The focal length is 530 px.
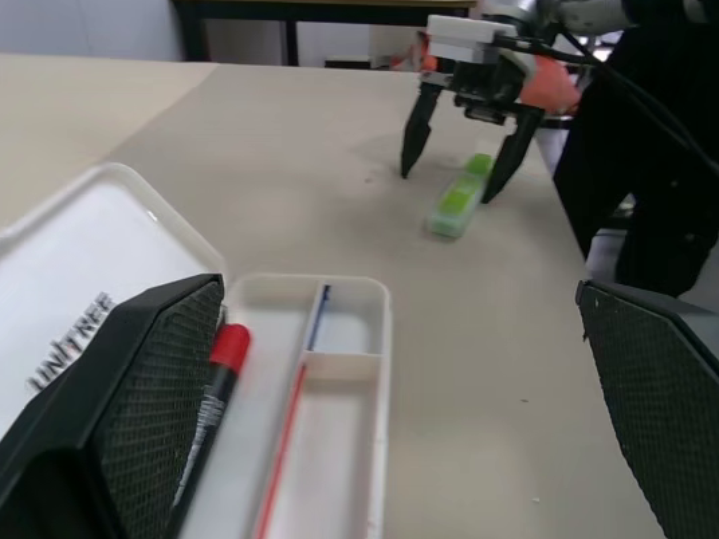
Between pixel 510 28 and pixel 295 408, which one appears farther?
pixel 510 28

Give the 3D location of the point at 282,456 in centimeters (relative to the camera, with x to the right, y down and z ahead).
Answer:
(-3.1, 7.4, 21.0)

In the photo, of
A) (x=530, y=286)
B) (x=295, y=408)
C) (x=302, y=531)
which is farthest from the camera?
(x=530, y=286)

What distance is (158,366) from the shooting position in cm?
7.3

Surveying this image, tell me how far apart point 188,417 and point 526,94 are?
1.173ft

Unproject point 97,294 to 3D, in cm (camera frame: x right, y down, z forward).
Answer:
(-10.7, 1.0, 21.6)

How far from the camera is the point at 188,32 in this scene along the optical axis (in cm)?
113.1

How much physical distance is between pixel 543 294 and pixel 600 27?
19.5 centimetres

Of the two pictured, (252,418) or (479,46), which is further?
(479,46)

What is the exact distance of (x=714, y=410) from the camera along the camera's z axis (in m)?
0.064

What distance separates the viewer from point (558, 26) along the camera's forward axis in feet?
1.205

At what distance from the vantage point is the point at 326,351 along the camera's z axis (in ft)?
0.854

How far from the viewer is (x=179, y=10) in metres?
1.108

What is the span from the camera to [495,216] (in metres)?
0.373

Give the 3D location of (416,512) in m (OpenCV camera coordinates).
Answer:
(0.021, 0.089, 0.193)

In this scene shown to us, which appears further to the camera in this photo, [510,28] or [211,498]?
[510,28]

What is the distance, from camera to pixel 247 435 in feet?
0.719

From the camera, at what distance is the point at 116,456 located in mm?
61

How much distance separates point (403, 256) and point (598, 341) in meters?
0.236

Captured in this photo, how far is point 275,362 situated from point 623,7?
12.15 inches

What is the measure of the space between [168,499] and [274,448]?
0.475 ft

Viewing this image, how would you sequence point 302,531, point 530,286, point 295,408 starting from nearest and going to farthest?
point 302,531 → point 295,408 → point 530,286

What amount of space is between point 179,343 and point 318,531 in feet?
0.441
